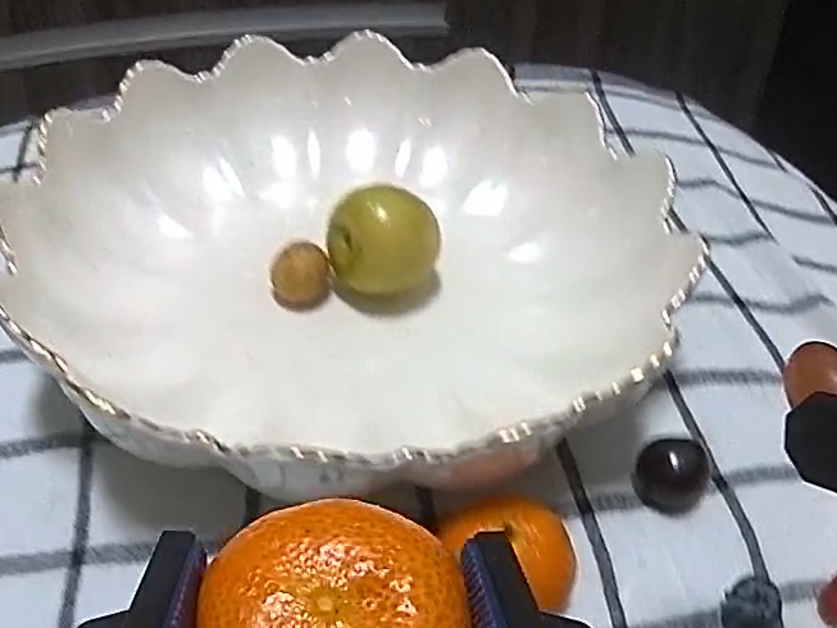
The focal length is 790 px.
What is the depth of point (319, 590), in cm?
10.4
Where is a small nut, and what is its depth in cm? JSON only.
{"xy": [301, 281], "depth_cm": 33.0}
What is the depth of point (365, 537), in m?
0.111
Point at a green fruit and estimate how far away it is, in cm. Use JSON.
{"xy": [380, 235], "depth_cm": 31.6}
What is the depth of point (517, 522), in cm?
23.0
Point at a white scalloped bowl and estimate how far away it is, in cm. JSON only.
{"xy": [145, 228], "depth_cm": 36.3}
